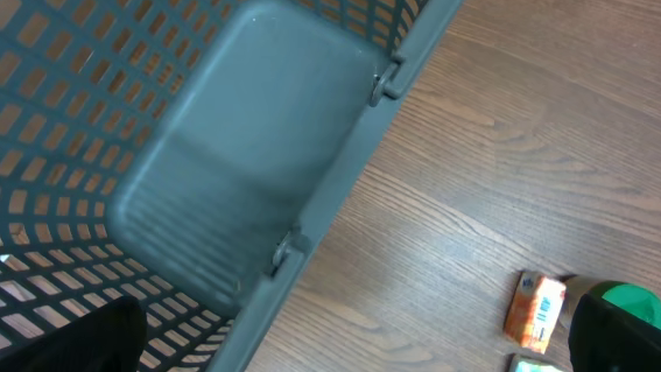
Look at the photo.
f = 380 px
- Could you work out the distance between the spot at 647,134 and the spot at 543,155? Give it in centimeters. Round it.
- around 13 cm
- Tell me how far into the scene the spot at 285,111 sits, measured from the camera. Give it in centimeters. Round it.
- around 46 cm
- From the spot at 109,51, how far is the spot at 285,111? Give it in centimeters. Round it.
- around 19 cm
